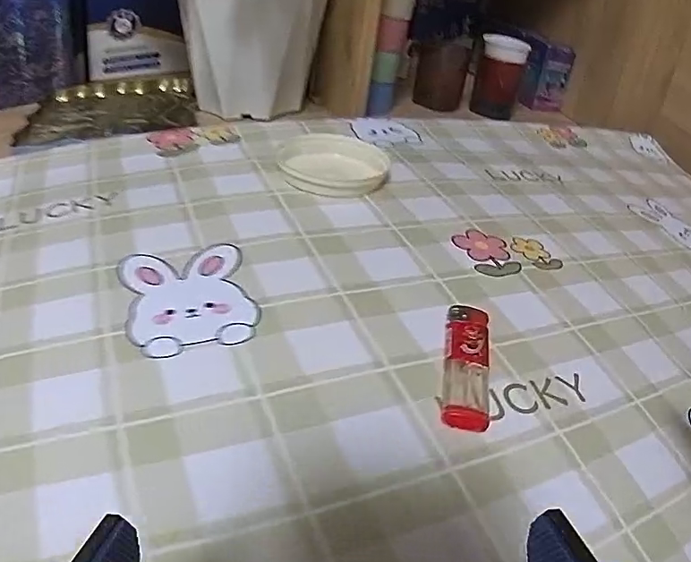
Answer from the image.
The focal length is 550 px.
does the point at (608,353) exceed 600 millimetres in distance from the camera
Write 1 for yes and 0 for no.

0

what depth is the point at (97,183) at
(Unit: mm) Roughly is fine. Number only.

396

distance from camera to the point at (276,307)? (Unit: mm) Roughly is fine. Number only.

300

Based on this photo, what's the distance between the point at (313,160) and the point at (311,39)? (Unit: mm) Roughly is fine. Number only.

205

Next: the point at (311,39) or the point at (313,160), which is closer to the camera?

point at (313,160)

